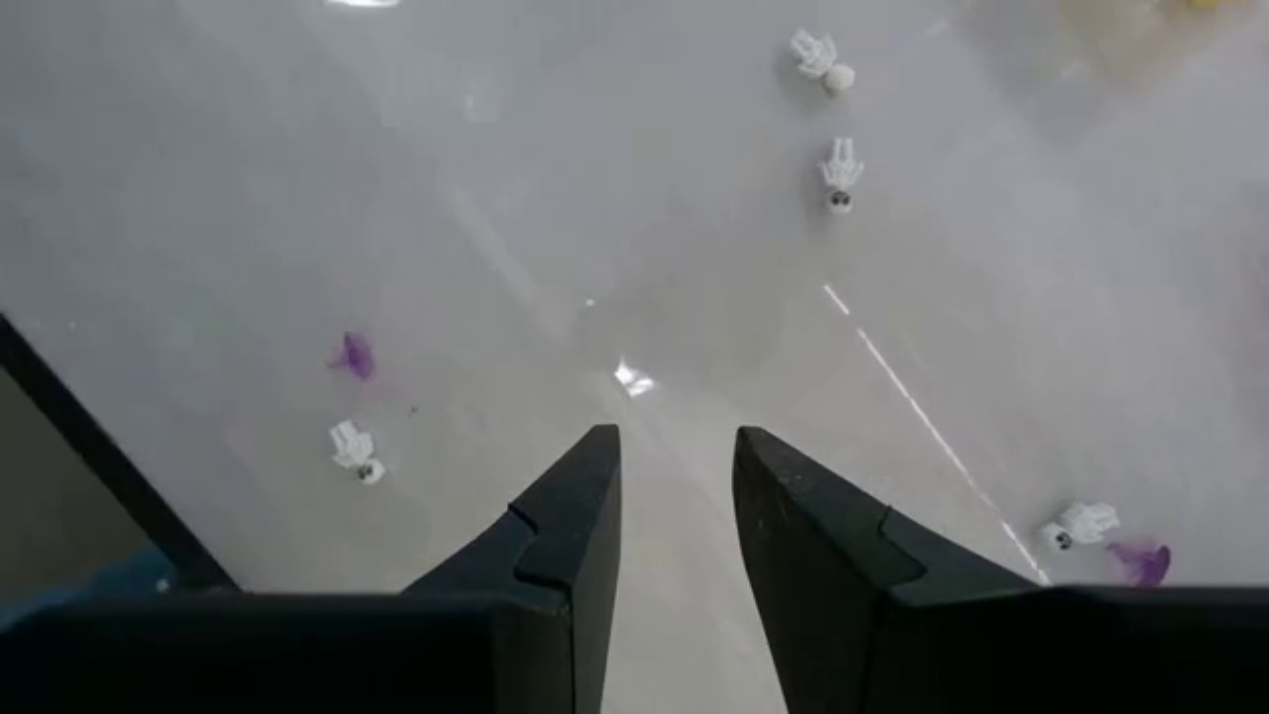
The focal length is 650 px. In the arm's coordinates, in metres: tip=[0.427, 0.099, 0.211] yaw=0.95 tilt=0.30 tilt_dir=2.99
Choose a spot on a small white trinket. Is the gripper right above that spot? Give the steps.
Small white trinket: at (353, 445)
Where the gripper would land: (712, 353)
Offset right in the picture ≈ -0.177 m
Offset up in the picture ≈ -0.048 m
Picture right, in the arm's axes = (cos(yaw), sin(yaw)) = (cos(0.95), sin(0.95)) = (0.582, 0.813)
Picture up, in the arm's axes = (-sin(yaw), cos(yaw)) = (-0.813, 0.582)
Move = offset right × picture right + offset up × picture up = -0.177 × (0.582, 0.813) + (-0.048) × (-0.813, 0.582) = (-0.064, -0.172) m
New position = tip + move = (0.427, 0.099) + (-0.064, -0.172) = (0.363, -0.073) m
Length of the move = √((-0.064)² + (-0.172)²) = 0.184 m
Lined up (within 0.02 m)? 0.184 ≥ 0.02, so no
